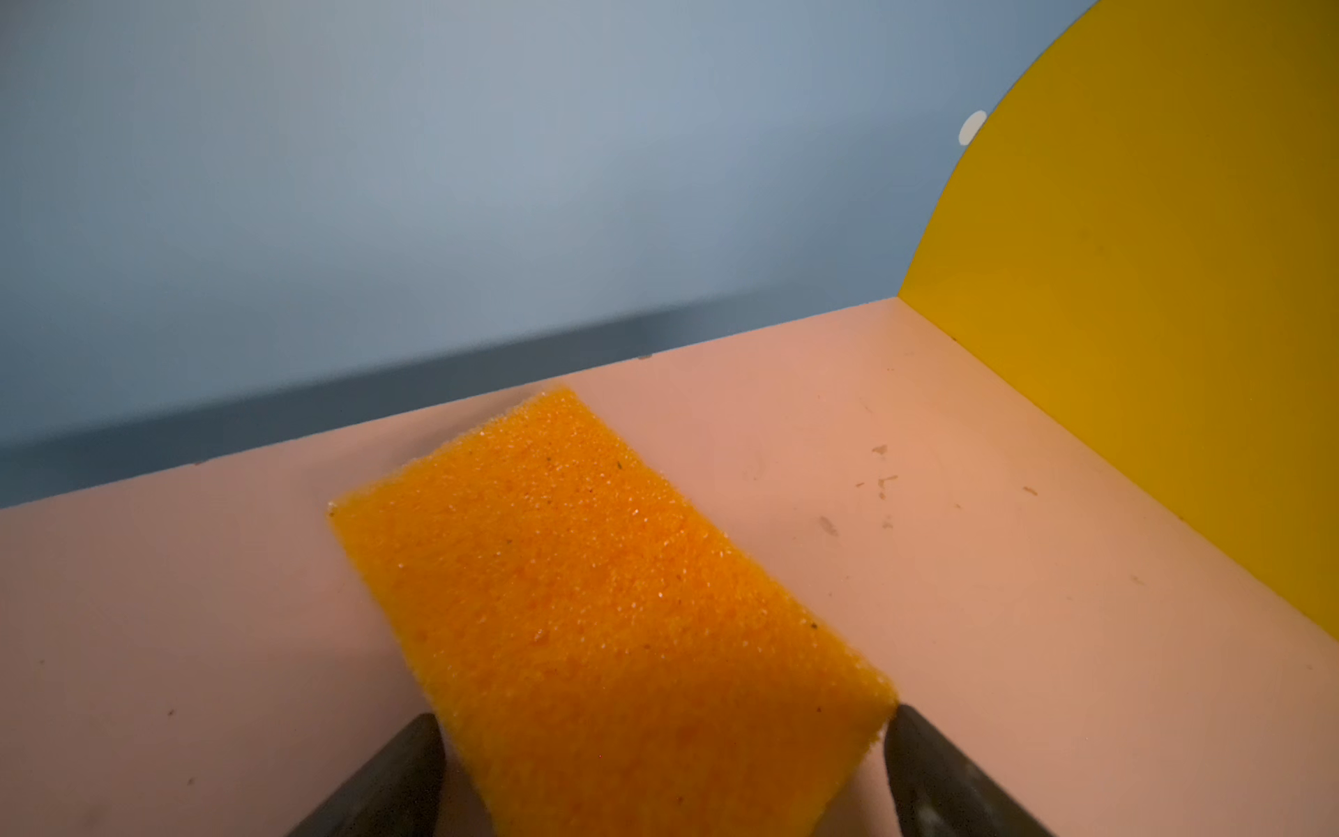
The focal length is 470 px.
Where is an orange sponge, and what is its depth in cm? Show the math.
Pixel: (648, 699)
Edges: (449, 733), (760, 567)
Span in the image = sqrt((760 - 449)^2 + (733 - 567)^2) = 353 px
Real span ≈ 7.5 cm
Distance from the camera = focal length * real span / span in the image = 470 * 7.5 / 353 = 10.0 cm
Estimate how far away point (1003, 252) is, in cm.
17.3
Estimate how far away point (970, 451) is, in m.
0.16
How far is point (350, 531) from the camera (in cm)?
11.9
